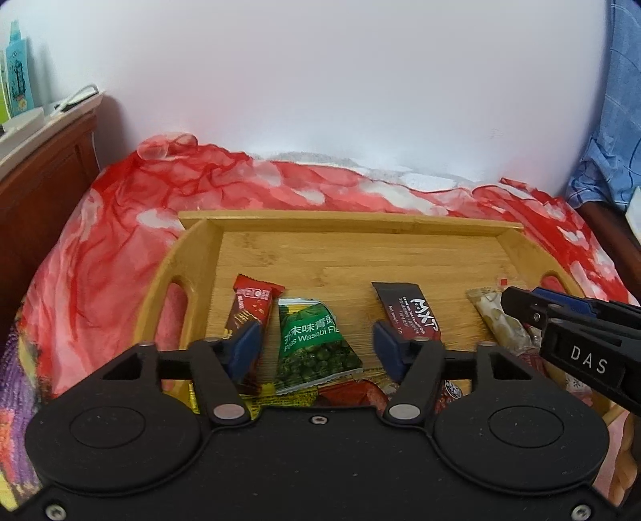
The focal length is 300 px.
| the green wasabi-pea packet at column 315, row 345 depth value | 170 mm |
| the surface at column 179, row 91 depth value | 400 mm |
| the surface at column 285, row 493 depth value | 38 mm |
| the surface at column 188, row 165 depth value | 400 mm |
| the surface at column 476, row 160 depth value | 507 mm |
